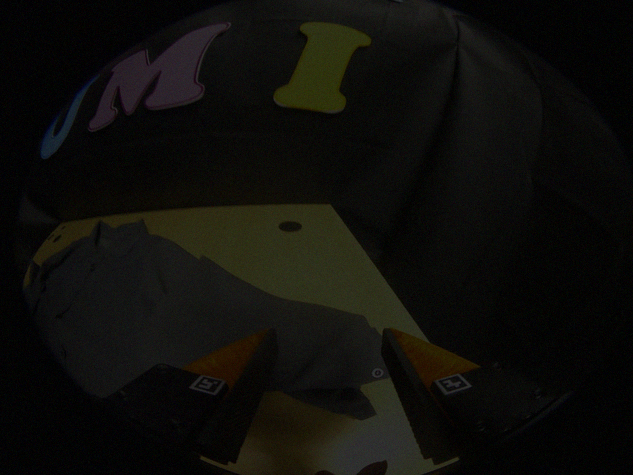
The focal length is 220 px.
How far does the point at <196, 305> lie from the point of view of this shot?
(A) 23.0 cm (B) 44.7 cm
A

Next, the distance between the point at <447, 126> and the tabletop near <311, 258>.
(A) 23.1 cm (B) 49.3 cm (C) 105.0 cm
B

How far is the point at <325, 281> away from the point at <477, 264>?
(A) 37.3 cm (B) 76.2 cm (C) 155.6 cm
A

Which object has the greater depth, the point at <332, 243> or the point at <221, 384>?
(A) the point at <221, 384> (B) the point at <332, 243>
B

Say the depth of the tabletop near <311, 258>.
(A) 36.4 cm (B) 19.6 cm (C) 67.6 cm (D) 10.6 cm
A

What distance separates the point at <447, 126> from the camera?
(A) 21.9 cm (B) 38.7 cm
B

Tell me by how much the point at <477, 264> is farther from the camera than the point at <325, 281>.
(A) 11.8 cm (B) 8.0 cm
B

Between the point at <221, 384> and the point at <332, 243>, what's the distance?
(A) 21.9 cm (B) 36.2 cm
B

